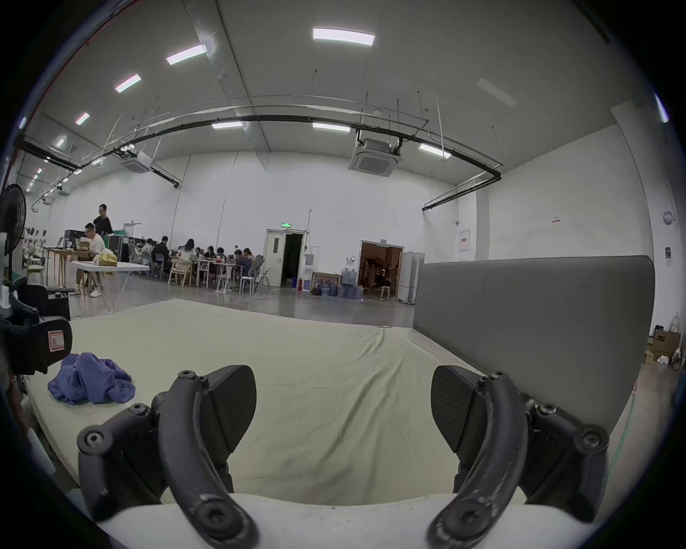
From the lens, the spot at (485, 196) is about 6.59 meters away.
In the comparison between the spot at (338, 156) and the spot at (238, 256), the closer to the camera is the spot at (238, 256).
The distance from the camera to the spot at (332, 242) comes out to 7.26 meters.
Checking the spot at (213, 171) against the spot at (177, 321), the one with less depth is the spot at (177, 321).
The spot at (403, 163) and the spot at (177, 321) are 8.26 meters apart.
